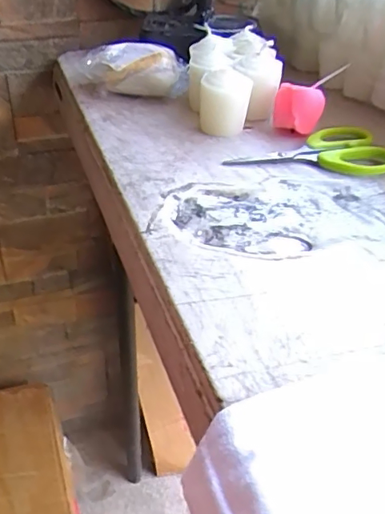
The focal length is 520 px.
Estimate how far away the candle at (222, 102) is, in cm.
40.1
